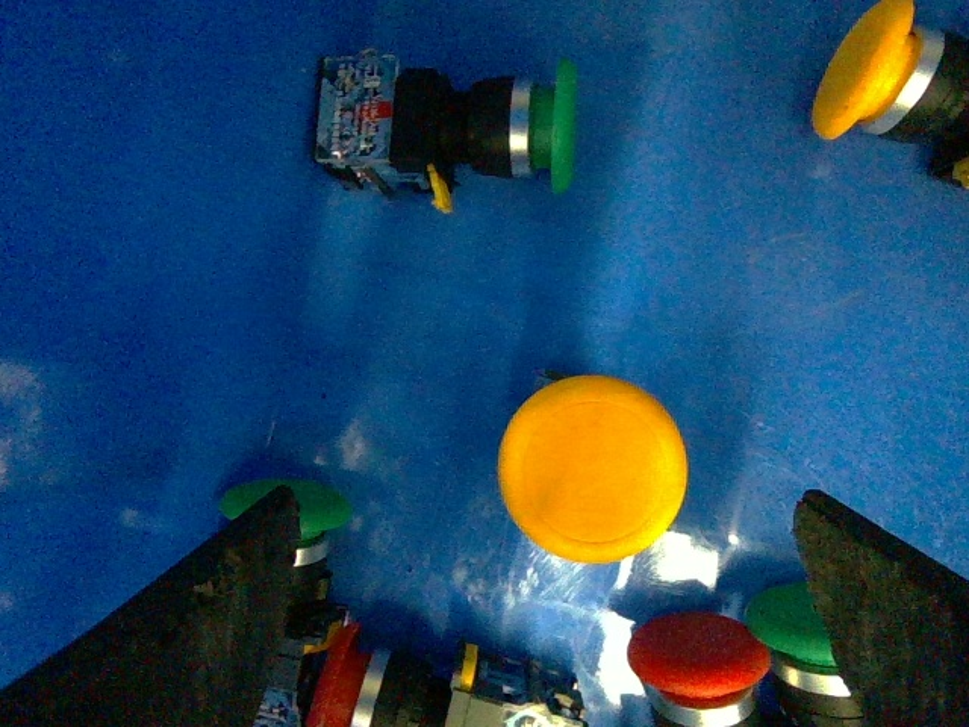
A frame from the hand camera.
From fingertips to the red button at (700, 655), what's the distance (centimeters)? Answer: It measures 9.1 cm.
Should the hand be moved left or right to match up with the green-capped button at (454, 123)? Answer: Left for the green-capped button at (454, 123).
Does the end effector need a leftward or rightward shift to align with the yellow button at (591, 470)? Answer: Right, I think.
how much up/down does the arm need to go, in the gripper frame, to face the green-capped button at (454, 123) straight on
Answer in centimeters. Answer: Roughly 4.6 cm up.
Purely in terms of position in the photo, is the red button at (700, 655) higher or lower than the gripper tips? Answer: In the photo, the red button at (700, 655) appears lower than the gripper tips.
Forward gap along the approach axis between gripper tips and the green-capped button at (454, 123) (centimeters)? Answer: Close to 9.7 cm.
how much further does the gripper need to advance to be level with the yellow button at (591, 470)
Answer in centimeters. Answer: The yellow button at (591, 470): 1.4 cm.
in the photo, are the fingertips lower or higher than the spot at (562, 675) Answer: In the photo, the fingertips appear higher than the spot at (562, 675).
